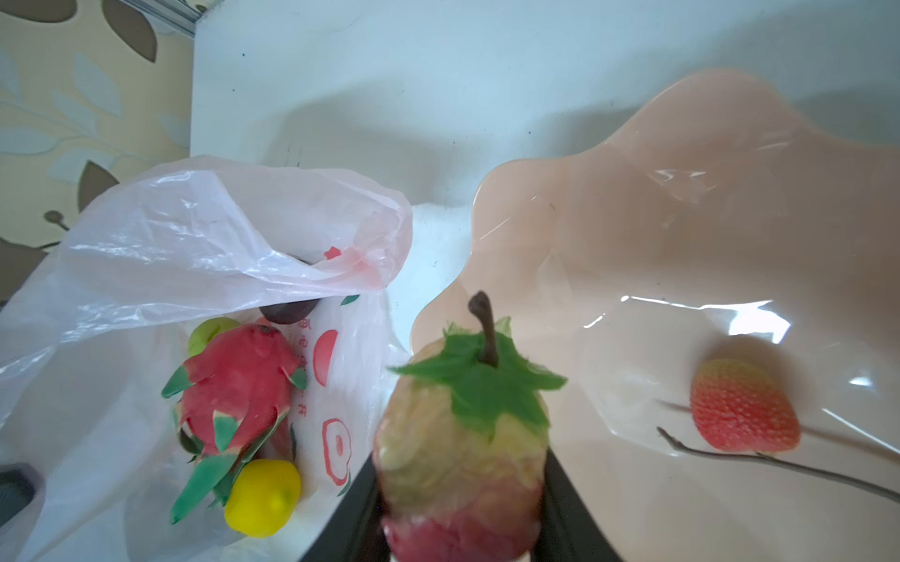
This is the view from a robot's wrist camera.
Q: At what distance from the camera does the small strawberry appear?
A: Estimated at 0.144 m.
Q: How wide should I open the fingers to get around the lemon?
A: That'd be about 0.063 m.
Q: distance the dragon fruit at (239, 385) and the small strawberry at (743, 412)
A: approx 0.369 m
